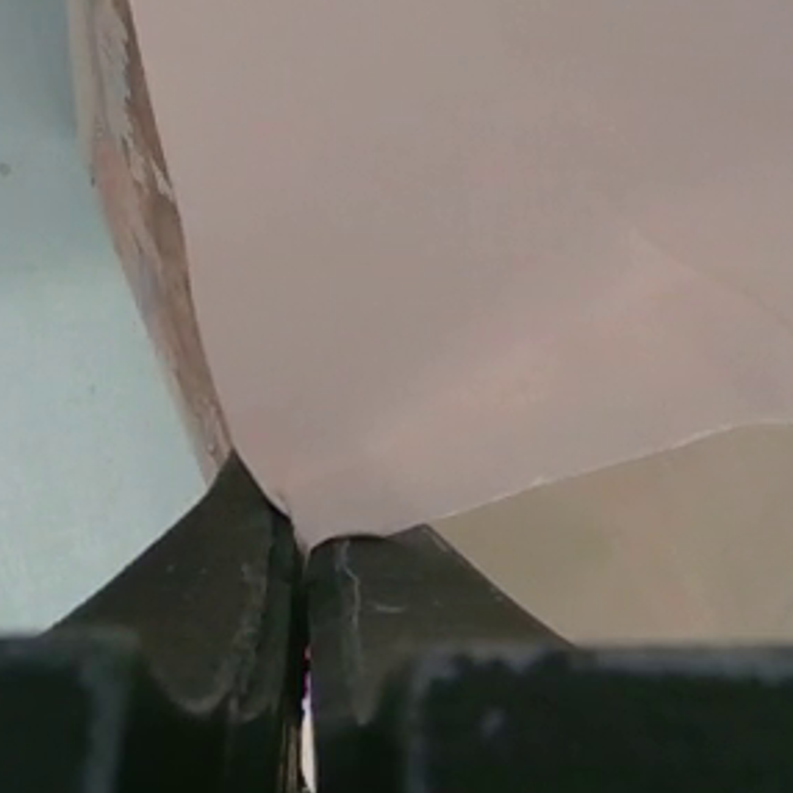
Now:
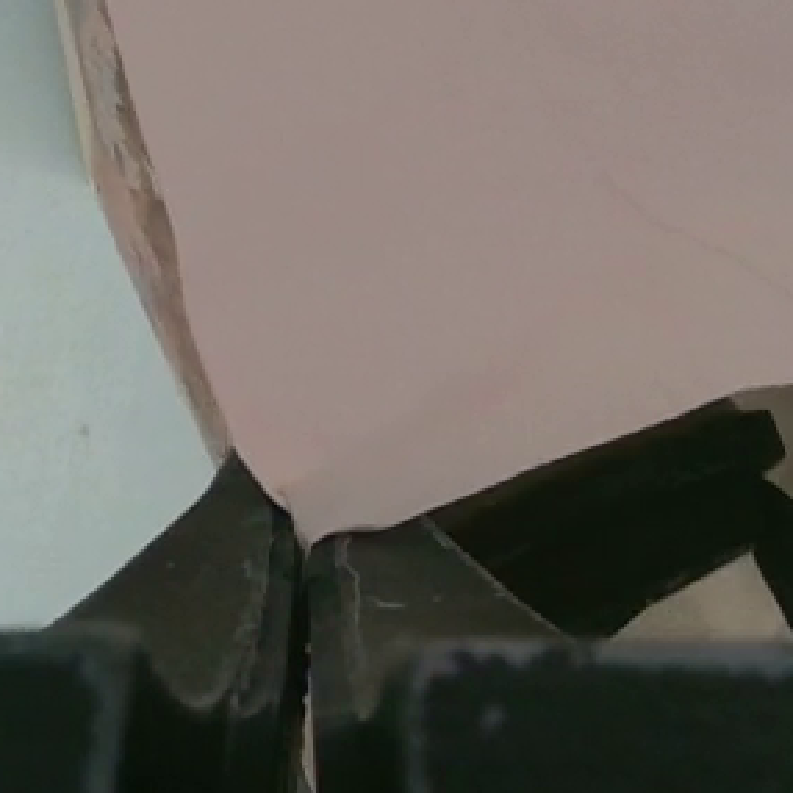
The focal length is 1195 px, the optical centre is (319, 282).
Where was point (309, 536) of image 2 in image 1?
on the gripper
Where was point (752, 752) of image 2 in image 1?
on the gripper
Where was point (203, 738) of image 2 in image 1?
on the gripper
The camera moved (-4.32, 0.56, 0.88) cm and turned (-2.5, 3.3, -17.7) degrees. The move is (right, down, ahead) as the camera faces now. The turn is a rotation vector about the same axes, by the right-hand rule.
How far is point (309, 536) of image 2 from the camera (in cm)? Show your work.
In image 1: it moves with the camera, so can't triangulate
Depth ≈ 9.9 cm
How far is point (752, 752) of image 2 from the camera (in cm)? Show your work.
In image 1: it moves with the camera, so can't triangulate
Depth ≈ 3.1 cm
